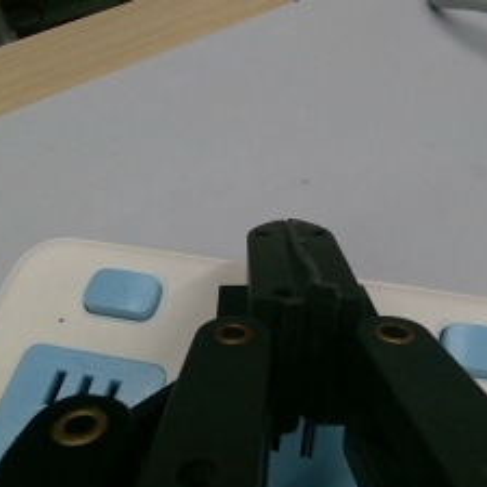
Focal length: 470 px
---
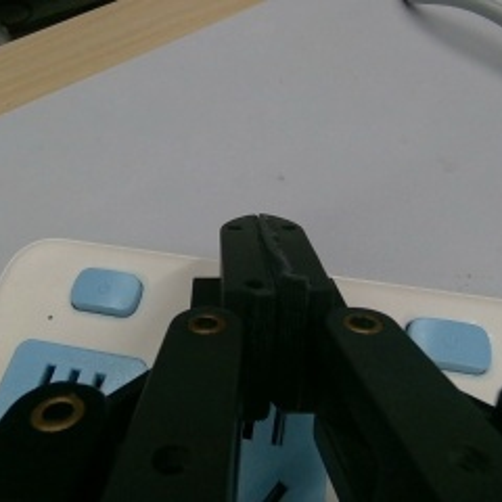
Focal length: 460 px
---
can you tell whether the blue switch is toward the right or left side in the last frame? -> left
